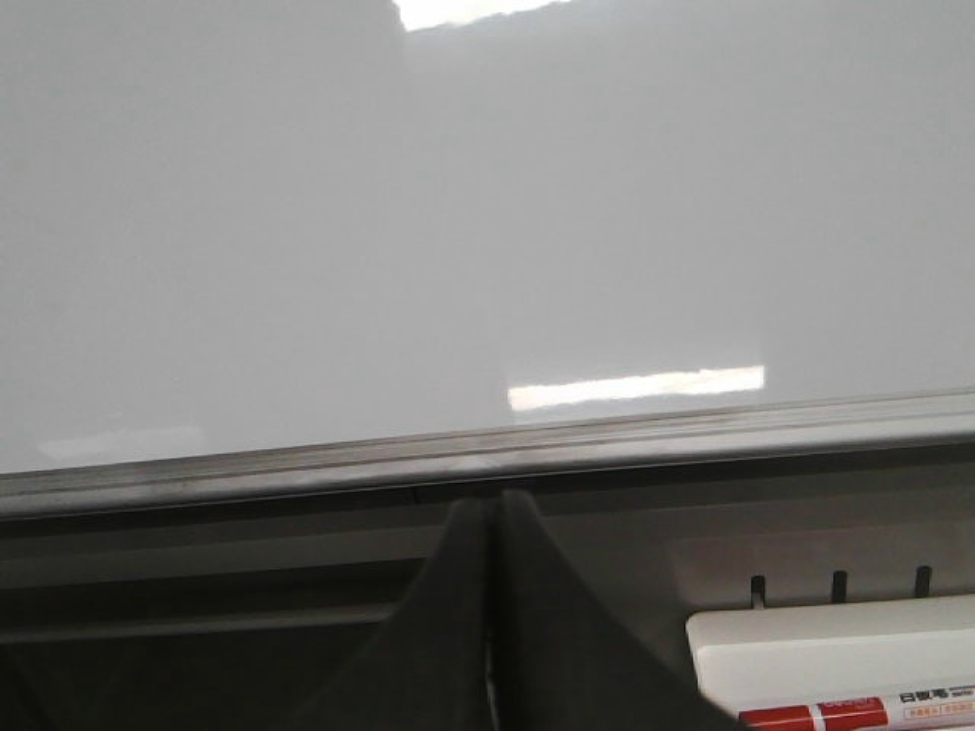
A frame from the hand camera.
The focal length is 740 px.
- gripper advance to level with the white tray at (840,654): 19 cm
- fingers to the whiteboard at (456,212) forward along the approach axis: 22 cm
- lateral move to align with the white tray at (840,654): 17 cm right
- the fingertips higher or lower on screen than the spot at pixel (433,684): higher
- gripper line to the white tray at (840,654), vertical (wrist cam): 20 cm down
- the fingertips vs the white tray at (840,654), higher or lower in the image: higher
